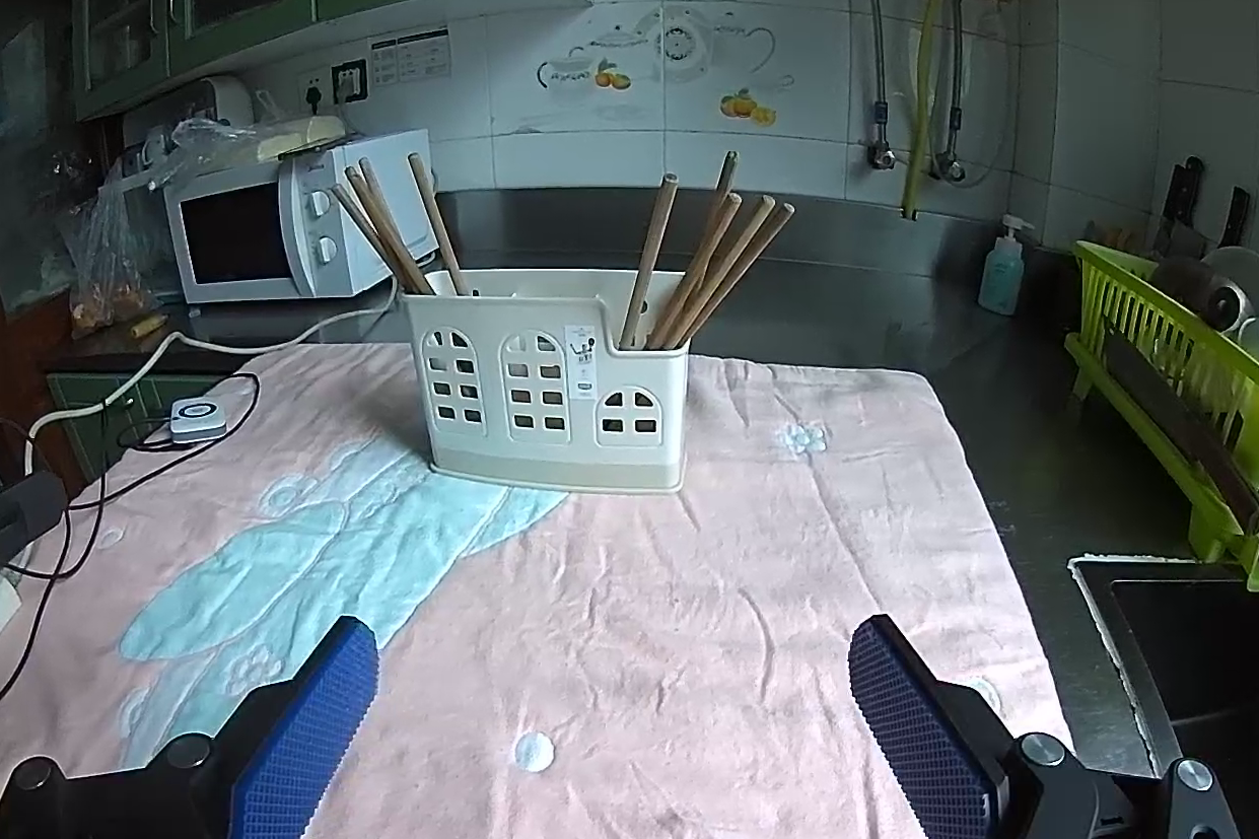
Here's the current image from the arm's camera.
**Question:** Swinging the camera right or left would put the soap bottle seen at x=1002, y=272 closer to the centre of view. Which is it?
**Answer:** right

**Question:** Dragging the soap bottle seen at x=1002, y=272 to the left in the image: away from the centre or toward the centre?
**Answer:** toward the centre

